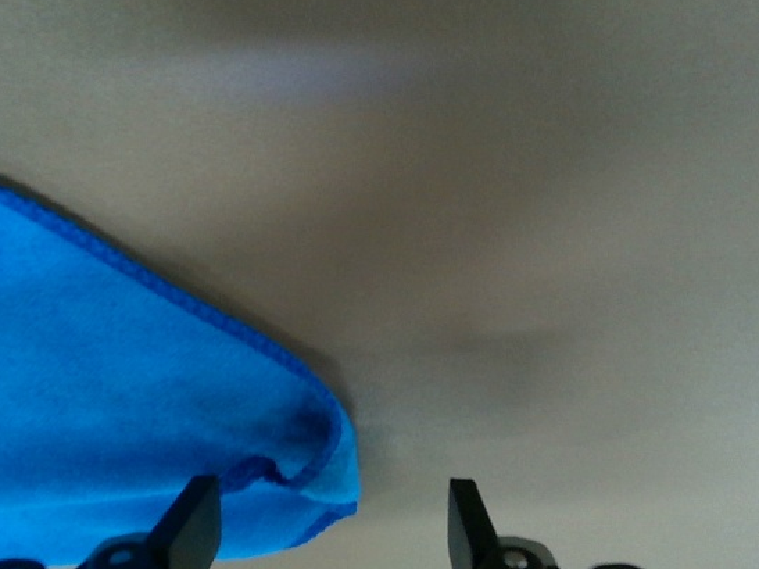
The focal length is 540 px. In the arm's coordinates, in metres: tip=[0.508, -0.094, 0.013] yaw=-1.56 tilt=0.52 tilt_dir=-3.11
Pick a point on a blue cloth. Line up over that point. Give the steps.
Blue cloth: pixel (86, 386)
Spot straight below the gripper: (337, 479)
Offset right in the image ≈ -0.072 m
Offset up in the image ≈ 0.036 m
Image right, in the arm's axes = (cos(yaw), sin(yaw)) = (cos(-1.56), sin(-1.56)) = (0.011, -1.000)
Image up, in the arm's axes = (-sin(yaw), cos(yaw)) = (1.000, 0.011)
Move = offset right · image right + offset up · image up = -0.072 · (0.011, -1.000) + 0.036 · (1.000, 0.011) = (0.035, 0.072) m
Target = tip + move = (0.508, -0.094) + (0.035, 0.072) = (0.543, -0.022) m
Length of the move = √(0.035² + 0.072²) = 0.080 m
Lined up to begin with (within 0.02 m)? 0.080 ≥ 0.02, so no
